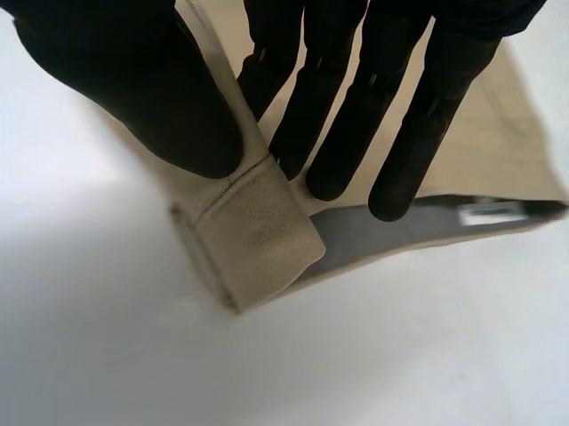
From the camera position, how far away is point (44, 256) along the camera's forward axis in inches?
6.10

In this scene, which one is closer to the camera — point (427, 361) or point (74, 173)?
point (74, 173)

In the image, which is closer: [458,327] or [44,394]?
[44,394]

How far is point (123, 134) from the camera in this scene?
0.180 meters

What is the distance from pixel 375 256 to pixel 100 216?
6.30 inches

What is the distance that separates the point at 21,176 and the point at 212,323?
113mm

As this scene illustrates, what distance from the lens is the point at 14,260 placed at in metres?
0.150

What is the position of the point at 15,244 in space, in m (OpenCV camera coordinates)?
(-0.117, 0.015, 0.152)

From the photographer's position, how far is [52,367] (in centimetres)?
14.3

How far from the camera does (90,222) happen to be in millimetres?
165

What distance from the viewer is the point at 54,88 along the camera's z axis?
0.579 feet

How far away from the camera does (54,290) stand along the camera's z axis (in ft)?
0.500

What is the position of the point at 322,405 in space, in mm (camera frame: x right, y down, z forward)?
(21, 102, 182)

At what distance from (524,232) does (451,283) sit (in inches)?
4.23

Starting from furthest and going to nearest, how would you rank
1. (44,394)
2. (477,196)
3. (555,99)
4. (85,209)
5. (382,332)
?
(555,99) → (477,196) → (382,332) → (85,209) → (44,394)

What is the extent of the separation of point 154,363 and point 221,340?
0.032 meters

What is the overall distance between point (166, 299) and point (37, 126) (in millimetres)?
105

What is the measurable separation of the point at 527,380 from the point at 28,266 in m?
0.313

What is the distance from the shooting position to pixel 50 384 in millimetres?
141

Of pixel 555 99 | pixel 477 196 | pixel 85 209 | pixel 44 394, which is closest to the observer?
pixel 44 394

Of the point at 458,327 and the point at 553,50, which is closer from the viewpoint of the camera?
the point at 458,327

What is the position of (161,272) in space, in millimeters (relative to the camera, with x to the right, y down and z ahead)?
(-58, 30, 170)

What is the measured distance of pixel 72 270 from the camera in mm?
157
